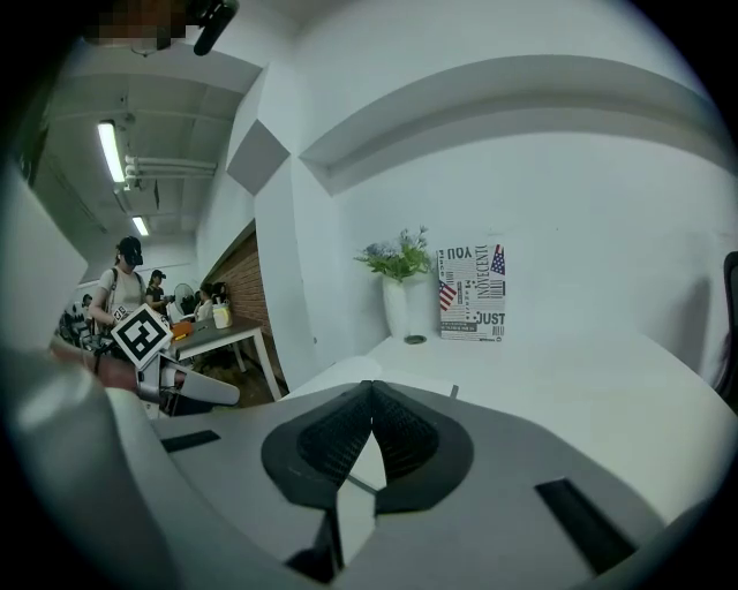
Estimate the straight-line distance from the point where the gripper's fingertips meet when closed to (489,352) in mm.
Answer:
394

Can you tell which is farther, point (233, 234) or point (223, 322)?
point (233, 234)

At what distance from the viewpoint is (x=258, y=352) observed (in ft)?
3.44

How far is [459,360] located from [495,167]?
521 millimetres

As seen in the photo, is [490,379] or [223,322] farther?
[223,322]

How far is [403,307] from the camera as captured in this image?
1.645ft

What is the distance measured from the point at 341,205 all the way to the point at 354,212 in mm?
80

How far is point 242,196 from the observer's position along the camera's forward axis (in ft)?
3.35

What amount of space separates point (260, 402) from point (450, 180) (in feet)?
6.48

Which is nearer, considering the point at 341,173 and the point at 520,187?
the point at 520,187

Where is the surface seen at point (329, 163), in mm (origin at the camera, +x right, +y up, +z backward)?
(-183, 577, -642)

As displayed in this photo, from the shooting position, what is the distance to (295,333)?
2.289 feet

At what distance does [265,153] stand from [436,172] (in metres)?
0.68

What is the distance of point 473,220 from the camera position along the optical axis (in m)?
0.43

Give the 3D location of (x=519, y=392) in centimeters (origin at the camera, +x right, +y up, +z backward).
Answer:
(24.5, -16.1, -21.4)

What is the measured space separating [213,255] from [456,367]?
2928mm

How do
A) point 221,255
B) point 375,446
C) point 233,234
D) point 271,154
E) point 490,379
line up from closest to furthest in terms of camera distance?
1. point 375,446
2. point 490,379
3. point 271,154
4. point 233,234
5. point 221,255

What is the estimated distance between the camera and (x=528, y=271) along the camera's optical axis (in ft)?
1.21

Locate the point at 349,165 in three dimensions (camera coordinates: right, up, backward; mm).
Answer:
(-87, 534, -616)

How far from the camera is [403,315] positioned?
1.660 feet

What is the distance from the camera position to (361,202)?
0.62 meters

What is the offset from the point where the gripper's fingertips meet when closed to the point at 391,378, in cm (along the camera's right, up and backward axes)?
(4.7, -11.0, -21.5)

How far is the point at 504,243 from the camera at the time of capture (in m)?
0.39

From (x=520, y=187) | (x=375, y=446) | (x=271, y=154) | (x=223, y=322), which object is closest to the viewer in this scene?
(x=375, y=446)

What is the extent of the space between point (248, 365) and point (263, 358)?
1338mm

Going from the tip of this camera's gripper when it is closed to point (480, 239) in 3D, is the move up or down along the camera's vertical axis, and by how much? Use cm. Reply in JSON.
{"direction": "up", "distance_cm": 21.0}

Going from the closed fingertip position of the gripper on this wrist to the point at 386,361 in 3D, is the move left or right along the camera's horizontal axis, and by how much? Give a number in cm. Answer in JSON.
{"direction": "right", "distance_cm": 4.5}
